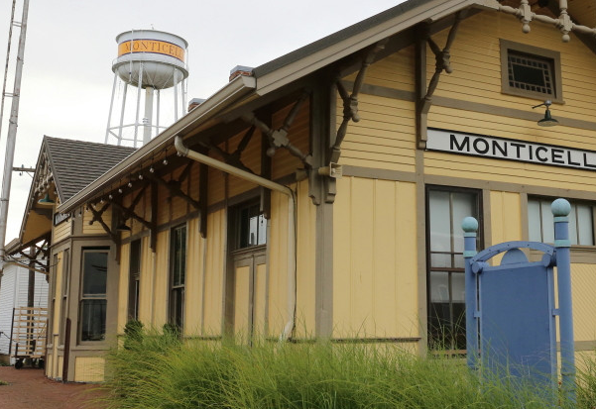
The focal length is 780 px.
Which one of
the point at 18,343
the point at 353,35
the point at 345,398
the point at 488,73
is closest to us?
the point at 345,398

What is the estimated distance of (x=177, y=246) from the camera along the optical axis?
1337 cm

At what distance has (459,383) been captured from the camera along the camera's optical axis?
4314 mm

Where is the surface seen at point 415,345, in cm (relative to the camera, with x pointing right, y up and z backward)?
(130, -157, -859)

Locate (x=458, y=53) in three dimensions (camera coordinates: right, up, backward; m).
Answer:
(1.99, 1.87, -9.45)

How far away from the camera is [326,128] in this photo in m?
8.30

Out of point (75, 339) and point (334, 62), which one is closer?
point (334, 62)

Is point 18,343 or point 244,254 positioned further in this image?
point 18,343

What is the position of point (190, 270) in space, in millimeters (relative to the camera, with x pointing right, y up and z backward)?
(-1620, -1013, -12130)

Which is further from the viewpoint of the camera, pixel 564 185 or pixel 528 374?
pixel 564 185

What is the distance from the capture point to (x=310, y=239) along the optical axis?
8351mm

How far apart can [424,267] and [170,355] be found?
2.95m

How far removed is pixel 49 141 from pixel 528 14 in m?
14.2

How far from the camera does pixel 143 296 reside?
593 inches

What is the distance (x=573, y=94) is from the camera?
10.2 metres

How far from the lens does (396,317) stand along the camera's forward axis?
8.53 meters

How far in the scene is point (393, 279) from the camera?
856cm

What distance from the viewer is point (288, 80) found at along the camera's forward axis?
7260 millimetres

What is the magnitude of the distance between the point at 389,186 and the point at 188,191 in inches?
182

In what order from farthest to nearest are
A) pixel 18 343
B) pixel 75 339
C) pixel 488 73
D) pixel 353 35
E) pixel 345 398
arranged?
pixel 18 343
pixel 75 339
pixel 488 73
pixel 353 35
pixel 345 398

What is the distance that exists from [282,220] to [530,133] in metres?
3.46

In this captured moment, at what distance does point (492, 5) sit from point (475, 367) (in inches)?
174

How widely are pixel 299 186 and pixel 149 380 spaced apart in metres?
2.56
